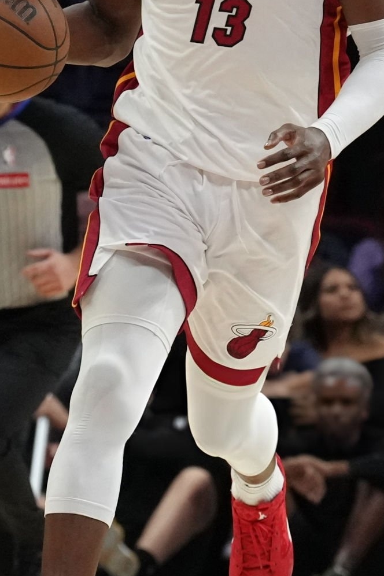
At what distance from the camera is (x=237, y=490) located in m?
10.7

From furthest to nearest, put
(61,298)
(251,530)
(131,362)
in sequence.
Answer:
1. (61,298)
2. (251,530)
3. (131,362)

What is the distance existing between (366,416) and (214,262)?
780 cm

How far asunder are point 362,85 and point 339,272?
8.55 metres

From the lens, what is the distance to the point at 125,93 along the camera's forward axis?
9.34m

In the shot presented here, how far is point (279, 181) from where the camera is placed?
8184 mm

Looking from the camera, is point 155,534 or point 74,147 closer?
point 74,147

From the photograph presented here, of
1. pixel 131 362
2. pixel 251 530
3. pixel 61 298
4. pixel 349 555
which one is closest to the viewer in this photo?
pixel 131 362

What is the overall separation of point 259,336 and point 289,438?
776 centimetres

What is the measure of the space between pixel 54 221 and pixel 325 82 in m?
4.32

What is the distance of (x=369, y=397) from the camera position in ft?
55.1

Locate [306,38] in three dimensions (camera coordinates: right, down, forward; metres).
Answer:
(0.27, -0.59, 9.10)

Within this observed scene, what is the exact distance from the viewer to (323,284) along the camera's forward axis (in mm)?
17518

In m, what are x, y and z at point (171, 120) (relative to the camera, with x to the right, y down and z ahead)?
(-0.05, -0.39, 9.03)

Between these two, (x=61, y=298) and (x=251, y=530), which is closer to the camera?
(x=251, y=530)

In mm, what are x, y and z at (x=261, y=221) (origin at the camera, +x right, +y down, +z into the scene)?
(162, -155, 8991)

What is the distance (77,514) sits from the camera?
7996mm

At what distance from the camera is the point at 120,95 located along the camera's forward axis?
9.40 meters

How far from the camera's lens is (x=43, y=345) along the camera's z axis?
1309cm

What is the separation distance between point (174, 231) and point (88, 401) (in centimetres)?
70

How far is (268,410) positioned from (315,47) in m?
1.52

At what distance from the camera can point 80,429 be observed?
815 cm

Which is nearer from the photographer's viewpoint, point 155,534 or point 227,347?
point 227,347
